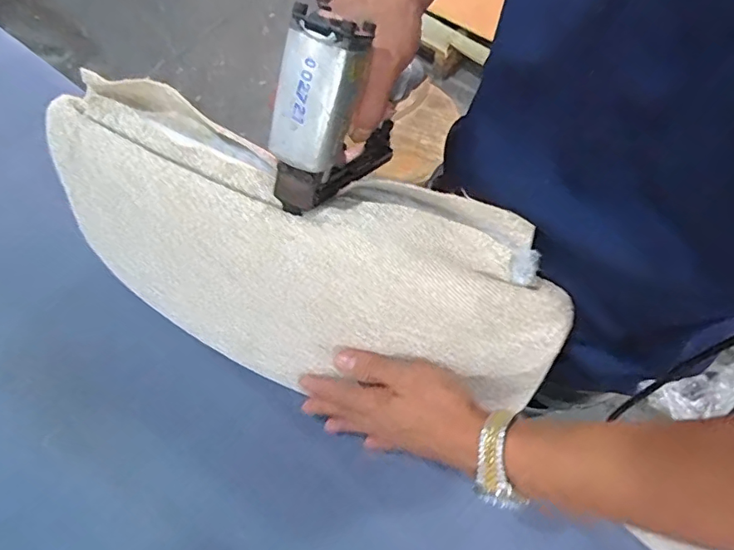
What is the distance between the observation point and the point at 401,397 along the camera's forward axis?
1.224 feet

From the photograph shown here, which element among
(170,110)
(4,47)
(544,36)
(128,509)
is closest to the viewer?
(544,36)

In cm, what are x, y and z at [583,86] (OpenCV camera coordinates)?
(10.3, -9.0, 24.0)

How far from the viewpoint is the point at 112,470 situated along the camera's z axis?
0.504 metres

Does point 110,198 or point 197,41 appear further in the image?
point 197,41

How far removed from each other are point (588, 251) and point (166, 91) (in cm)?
33.2

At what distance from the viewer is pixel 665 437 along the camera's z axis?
0.276m

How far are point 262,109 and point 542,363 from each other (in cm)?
146.7

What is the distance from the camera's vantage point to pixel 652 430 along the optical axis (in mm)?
285

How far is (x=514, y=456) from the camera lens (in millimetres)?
324

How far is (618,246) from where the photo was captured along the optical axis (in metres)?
0.269

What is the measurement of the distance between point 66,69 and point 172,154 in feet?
5.857

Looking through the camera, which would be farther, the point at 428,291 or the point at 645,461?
the point at 428,291

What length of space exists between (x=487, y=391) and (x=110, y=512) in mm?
363

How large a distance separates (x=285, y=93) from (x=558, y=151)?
6.34 inches

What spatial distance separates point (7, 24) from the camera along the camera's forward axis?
176.3 centimetres

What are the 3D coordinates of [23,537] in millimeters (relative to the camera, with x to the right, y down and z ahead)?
(-304, 234, 475)

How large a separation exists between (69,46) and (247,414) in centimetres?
190.9

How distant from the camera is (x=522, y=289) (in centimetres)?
34.1

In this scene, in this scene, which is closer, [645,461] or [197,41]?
[645,461]

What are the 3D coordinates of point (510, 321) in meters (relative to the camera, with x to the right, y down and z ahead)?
(0.099, 0.032, 0.348)

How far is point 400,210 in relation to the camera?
0.351 m

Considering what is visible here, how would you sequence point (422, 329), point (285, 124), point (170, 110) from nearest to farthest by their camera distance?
point (285, 124)
point (422, 329)
point (170, 110)
